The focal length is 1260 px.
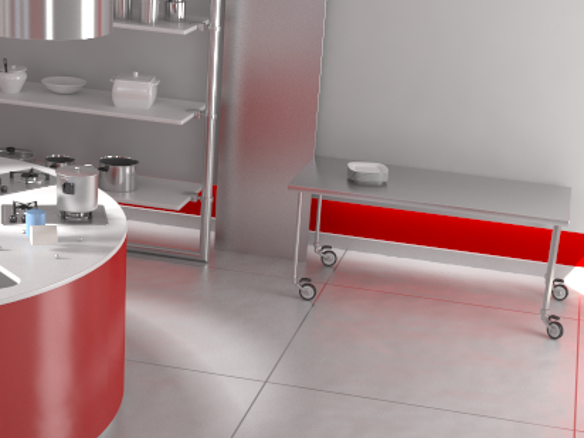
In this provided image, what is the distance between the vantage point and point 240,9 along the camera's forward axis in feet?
24.7

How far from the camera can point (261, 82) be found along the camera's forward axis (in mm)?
7635

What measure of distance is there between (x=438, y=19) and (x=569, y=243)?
164 centimetres

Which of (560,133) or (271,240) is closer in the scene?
(560,133)

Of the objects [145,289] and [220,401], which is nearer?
[220,401]

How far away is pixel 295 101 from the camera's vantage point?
7.62 metres

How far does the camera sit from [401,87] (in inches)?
296

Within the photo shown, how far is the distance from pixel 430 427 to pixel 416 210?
2193 millimetres

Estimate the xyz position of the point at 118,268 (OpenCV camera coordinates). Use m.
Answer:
(-0.73, 0.21, 5.27)

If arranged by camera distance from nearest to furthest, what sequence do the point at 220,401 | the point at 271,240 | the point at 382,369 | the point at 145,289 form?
the point at 220,401 → the point at 382,369 → the point at 145,289 → the point at 271,240

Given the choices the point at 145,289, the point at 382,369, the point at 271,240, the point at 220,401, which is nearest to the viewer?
the point at 220,401

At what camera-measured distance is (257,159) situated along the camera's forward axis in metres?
7.77

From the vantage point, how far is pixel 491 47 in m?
7.34

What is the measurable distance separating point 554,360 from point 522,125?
152cm

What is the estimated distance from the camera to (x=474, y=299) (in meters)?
7.45

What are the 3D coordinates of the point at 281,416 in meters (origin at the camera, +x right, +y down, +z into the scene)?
(-0.05, 0.91, 5.78)

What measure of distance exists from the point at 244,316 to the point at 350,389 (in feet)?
3.38

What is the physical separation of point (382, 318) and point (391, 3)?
1831mm

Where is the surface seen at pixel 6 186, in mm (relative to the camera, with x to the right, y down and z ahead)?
(-1314, -147, 5836)

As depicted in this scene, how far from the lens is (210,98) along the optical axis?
744 centimetres

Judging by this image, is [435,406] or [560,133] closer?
[435,406]

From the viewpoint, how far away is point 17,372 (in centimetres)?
470

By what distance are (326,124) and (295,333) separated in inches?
60.1
